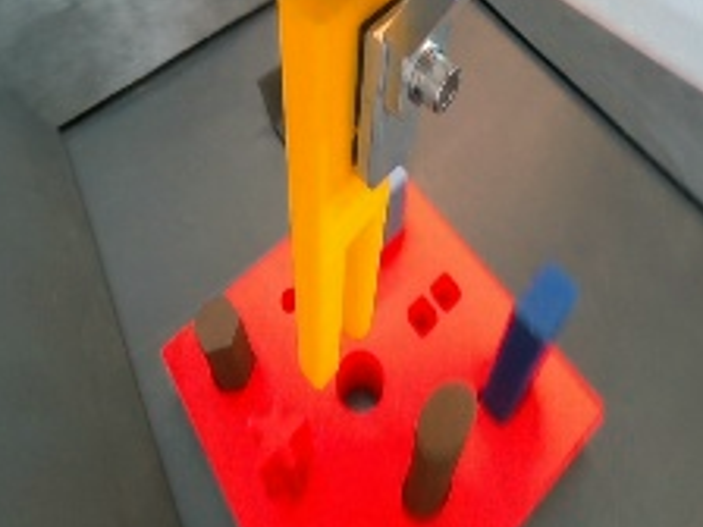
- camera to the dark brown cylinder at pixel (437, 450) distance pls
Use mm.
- The camera is 232 mm from the dark brown cylinder at pixel (437, 450).
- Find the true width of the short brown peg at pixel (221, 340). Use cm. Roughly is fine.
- Just about 3 cm.
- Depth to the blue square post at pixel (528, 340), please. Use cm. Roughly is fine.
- About 26 cm from the camera.
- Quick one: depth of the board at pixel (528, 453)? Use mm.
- Approximately 324 mm.
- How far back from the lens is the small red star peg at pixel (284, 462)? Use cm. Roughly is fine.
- About 29 cm.
